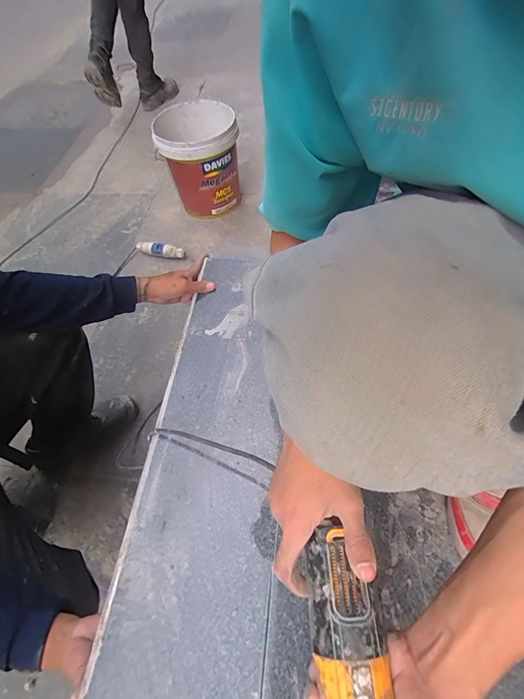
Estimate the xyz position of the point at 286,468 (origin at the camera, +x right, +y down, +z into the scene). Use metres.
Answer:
(0.023, 0.110, 0.306)

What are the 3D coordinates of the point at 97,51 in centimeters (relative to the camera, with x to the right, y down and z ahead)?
(-81.0, -146.7, 162.4)

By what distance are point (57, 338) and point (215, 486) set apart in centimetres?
39.3

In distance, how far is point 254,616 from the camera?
38.8cm

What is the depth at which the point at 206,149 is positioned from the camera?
1090 mm

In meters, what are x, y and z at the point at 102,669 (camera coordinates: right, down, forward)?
(-0.179, 0.358, 0.370)

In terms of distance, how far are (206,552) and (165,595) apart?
65 mm

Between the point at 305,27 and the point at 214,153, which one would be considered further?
the point at 214,153

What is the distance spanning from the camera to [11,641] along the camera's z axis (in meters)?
0.44

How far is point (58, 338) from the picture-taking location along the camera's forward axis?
594 millimetres

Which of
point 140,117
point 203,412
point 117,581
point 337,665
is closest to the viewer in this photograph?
point 337,665

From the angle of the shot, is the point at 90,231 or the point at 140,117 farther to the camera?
the point at 140,117

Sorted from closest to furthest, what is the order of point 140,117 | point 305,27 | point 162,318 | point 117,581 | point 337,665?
point 305,27 → point 337,665 → point 117,581 → point 162,318 → point 140,117

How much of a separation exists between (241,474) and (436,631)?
0.912 ft

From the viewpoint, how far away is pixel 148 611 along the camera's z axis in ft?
1.29

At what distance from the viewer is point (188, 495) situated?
0.46m

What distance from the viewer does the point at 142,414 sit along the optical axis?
0.94 meters

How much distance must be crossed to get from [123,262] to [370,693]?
1.32 meters

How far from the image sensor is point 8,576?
50.8 cm

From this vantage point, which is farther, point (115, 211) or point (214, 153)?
point (115, 211)

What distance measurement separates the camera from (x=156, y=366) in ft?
3.36

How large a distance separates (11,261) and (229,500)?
144.3 centimetres

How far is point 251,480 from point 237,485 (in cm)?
2.2
